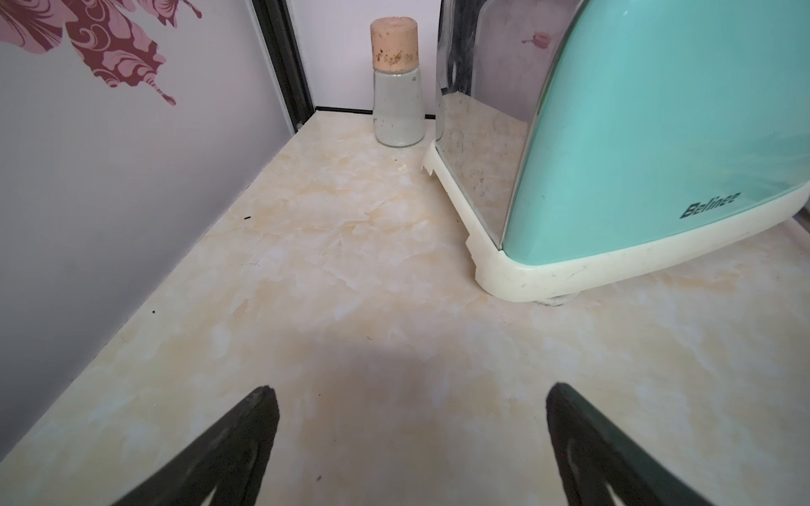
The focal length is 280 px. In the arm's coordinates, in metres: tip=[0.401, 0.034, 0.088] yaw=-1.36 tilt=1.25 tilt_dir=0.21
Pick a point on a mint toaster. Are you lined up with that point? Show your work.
Mint toaster: pixel (657, 145)
Going straight down, the gripper lands at: (411, 453)
Gap right in the picture: about 0.119 m
Gap up in the picture: about 0.092 m
Picture right, in the arm's axes = (cos(yaw), sin(yaw)) = (cos(-1.36), sin(-1.36)) = (0.209, -0.978)
Picture up, in the arm's axes = (-sin(yaw), cos(yaw)) = (0.978, 0.209)
Move = gap right * picture right + gap up * picture up = 0.119 * (0.209, -0.978) + 0.092 * (0.978, 0.209) = (0.115, -0.097) m
Target = tip + move = (0.401, 0.034) + (0.115, -0.097) = (0.516, -0.063) m
Length of the move = sqrt(0.115^2 + (-0.097)^2) = 0.150 m
Lined up (within 0.02 m)? 0.150 >= 0.02, so no
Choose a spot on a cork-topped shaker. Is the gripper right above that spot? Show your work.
Cork-topped shaker: pixel (396, 88)
Going straight down, the gripper lands at: (411, 453)
Gap right in the picture: about -0.010 m
Gap up in the picture: about 0.311 m
Picture right, in the arm's axes = (cos(yaw), sin(yaw)) = (cos(-1.36), sin(-1.36)) = (0.209, -0.978)
Picture up, in the arm's axes = (-sin(yaw), cos(yaw)) = (0.978, 0.209)
Move = gap right * picture right + gap up * picture up = -0.010 * (0.209, -0.978) + 0.311 * (0.978, 0.209) = (0.302, 0.075) m
Target = tip + move = (0.401, 0.034) + (0.302, 0.075) = (0.703, 0.109) m
Length of the move = sqrt(0.302^2 + 0.075^2) = 0.311 m
Lined up (within 0.02 m)? 0.311 >= 0.02, so no
